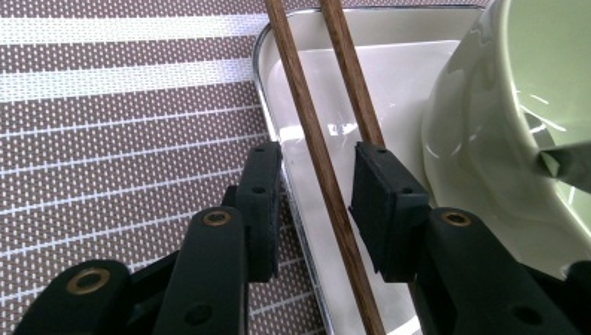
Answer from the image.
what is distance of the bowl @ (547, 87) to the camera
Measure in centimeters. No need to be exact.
15 centimeters.

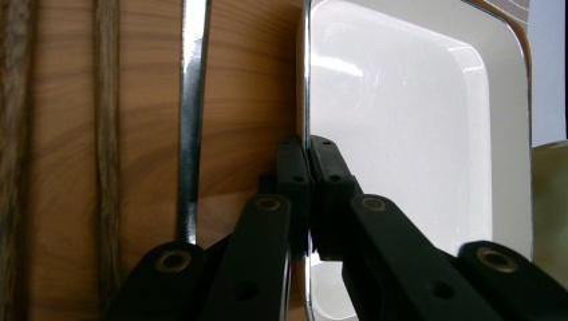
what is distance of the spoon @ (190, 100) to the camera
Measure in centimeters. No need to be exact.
10 centimeters.

